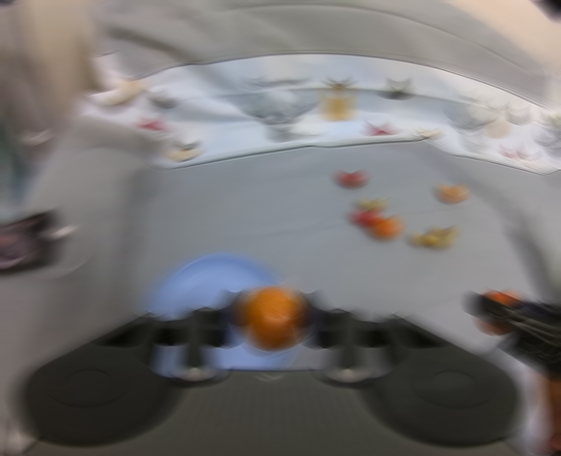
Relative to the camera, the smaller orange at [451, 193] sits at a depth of 456 mm.
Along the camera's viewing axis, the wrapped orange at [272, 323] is 121 mm out.
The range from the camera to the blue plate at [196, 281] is 352 mm.
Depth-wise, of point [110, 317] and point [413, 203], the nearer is point [110, 317].
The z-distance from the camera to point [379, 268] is 382 mm.
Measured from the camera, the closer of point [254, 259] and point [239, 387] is point [239, 387].
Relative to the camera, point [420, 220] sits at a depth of 437 mm.
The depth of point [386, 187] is 480 mm.
